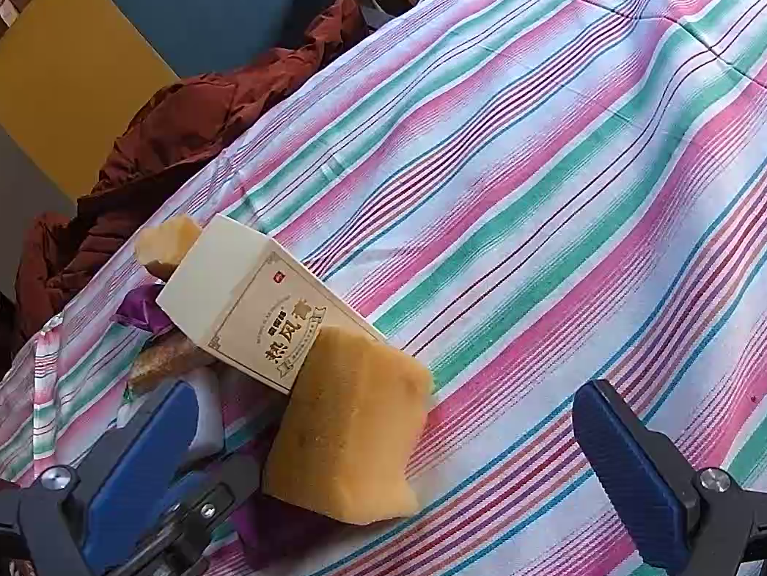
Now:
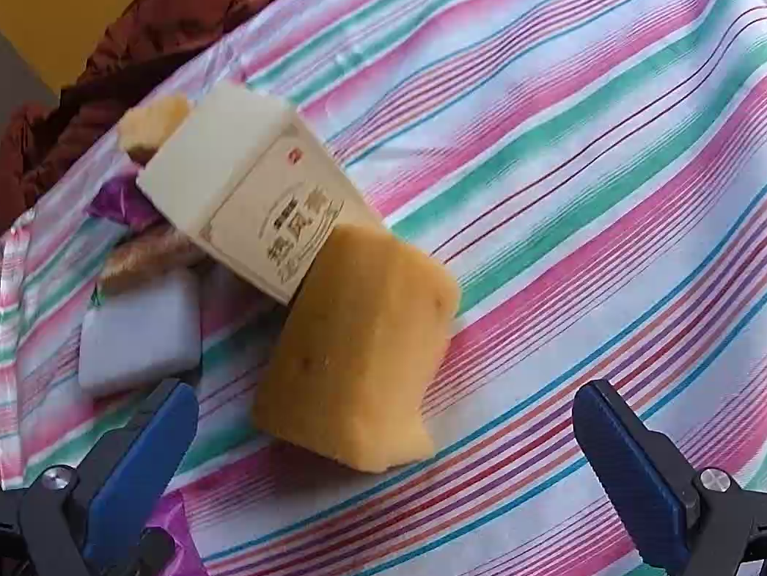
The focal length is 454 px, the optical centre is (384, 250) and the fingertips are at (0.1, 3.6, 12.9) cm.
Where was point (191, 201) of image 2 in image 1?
[198, 320]
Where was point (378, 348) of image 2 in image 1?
[354, 425]
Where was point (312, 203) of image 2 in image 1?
[298, 312]
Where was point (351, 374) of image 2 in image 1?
[336, 447]
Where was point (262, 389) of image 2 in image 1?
[270, 464]
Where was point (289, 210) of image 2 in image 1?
[280, 319]
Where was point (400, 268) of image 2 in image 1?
[368, 362]
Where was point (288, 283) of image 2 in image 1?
[286, 377]
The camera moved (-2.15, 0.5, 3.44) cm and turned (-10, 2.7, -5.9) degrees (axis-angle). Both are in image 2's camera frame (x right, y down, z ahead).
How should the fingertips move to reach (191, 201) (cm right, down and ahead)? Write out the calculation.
In image 1: (198, 320)
Lens distortion: too large to triangulate
Depth by eye ≈ 12.9 cm
Right of the camera ≈ -5.9 cm
Down from the camera ≈ -1.5 cm
From the fingertips = (right, down, depth) − fingertips = (-5.9, -1.5, 12.9) − (0.1, 3.6, 12.9) = (-6.0, -5.1, 0.0) cm
Between the fingers? no
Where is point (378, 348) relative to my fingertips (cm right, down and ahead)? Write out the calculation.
In image 1: (354, 425)
Lens distortion: small
Without the rotation = (354, 425) rotated by (10, -2.7, 5.9) degrees = (321, 335)
Shift in x = 321 − 378 = -57 px
Pixels from centre = 321 − 384 = -63 px
Depth = (focal length × move right − pixels from centre × move ahead) ÷ shift = (454 × (-2.15) − (-63) × 3.44) ÷ (-57) = (-976.1 − (-216.72)) ÷ (-57) = -759.38 ÷ (-57) = 13.3 cm
Right of the camera = (x − centre x) × depth ÷ focal length = (378 − 384) × 13.3 ÷ 454 = -0.2 cm
Down from the camera = (y − centre y) × depth ÷ focal length = (348 − 250) × 13.3 ÷ 454 = 2.9 cm
From the fingertips = (right, down, depth) − fingertips = (-0.2, 2.9, 13.3) − (0.1, 3.6, 12.9) = (-0.3, -0.7, 0.4) cm
Between the fingers? maybe
